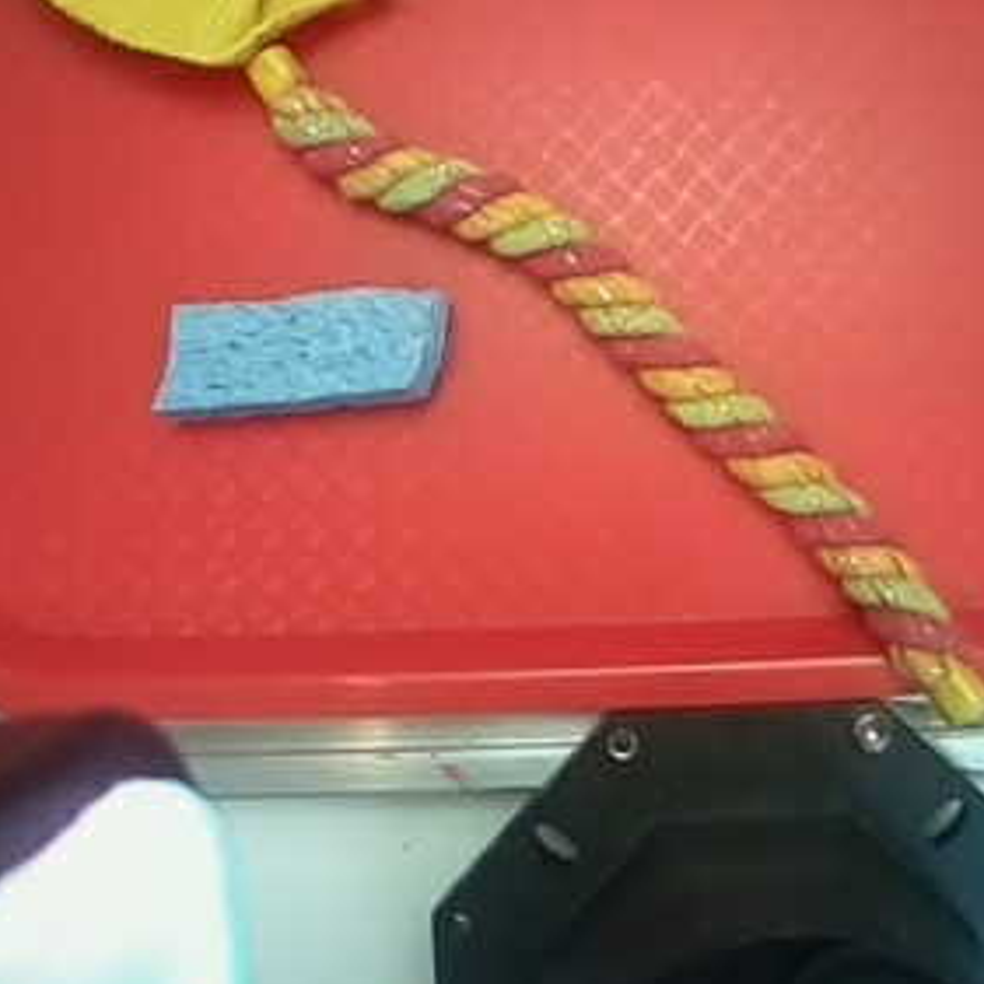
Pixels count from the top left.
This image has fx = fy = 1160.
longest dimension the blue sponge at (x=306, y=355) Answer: about 6.9cm
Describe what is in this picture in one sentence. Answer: A blue sponge lies on a red textured surface beside a twisted, striped rope-like object, with part of something yellow at the top and black hardware at the bottom.
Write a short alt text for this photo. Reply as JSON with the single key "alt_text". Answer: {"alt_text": "A blue sponge and a twisted multicoloured rope-like object on a red textured tray, with a black bracket at the bottom edge."}
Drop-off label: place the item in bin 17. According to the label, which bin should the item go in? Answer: The item should go in bin 17.
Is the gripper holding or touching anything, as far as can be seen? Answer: No, nothing can be seen being held by the gripper.
